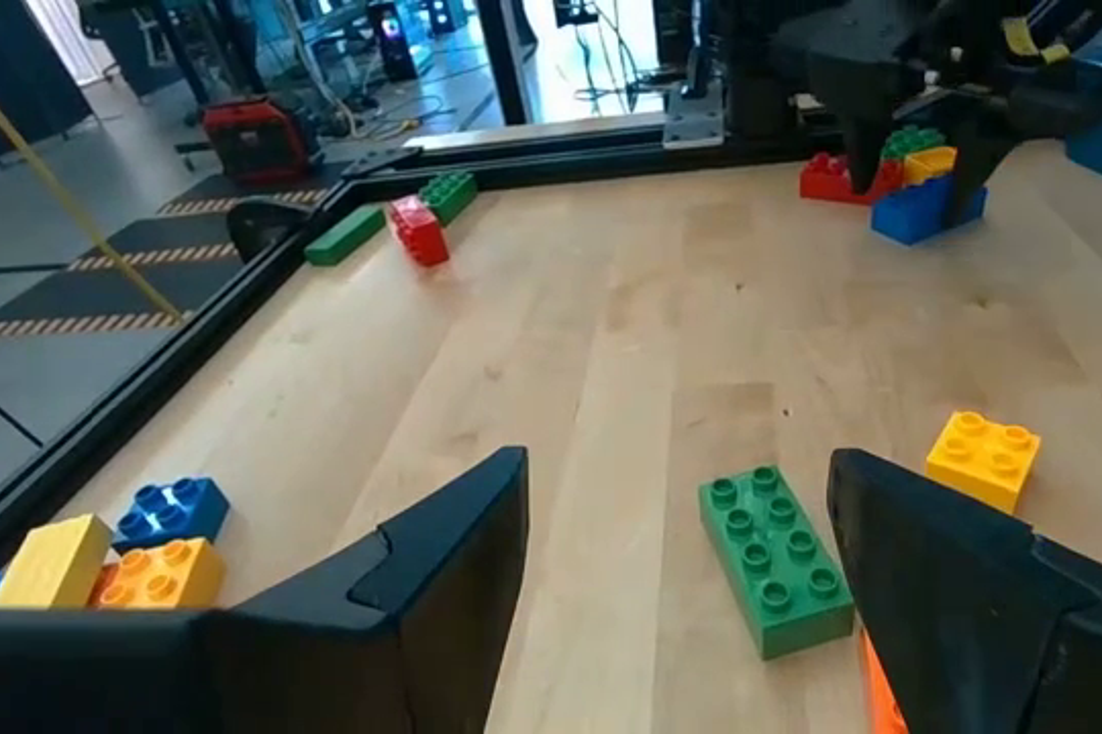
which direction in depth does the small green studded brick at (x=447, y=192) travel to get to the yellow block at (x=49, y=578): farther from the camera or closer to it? Closer.
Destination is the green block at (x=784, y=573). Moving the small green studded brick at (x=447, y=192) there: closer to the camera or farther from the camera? Closer.
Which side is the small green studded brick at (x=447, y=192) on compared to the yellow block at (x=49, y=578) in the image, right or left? Right.
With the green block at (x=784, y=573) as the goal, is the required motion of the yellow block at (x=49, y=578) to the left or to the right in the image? Right.
